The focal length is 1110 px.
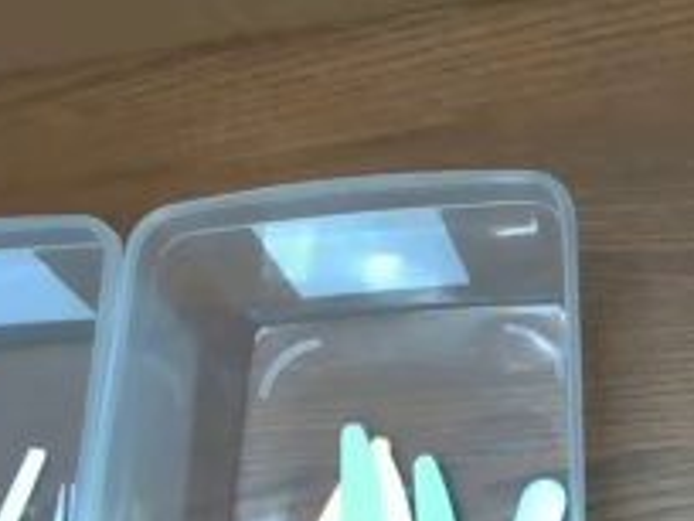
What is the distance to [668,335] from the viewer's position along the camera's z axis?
486 mm

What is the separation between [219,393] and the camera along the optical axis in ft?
1.782

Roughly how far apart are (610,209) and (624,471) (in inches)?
5.21

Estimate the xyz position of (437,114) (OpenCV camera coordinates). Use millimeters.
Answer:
(49, -75, 585)

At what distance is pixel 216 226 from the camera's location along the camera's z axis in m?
0.477

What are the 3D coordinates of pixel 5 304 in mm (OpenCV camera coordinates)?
(-158, 23, 558)

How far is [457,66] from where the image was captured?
0.596 metres

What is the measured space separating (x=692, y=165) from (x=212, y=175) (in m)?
0.251

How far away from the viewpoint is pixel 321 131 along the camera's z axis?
603 mm

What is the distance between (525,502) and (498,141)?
19.3cm

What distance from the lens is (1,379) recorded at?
0.593 meters

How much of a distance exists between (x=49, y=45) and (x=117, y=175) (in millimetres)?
94

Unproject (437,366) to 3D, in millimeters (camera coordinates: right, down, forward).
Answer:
(43, 49, 513)

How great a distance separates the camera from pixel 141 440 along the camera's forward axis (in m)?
0.468

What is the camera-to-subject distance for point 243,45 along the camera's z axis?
0.649m

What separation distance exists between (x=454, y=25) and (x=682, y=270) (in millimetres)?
195

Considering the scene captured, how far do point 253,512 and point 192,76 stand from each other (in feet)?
0.850

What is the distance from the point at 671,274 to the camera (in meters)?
0.499
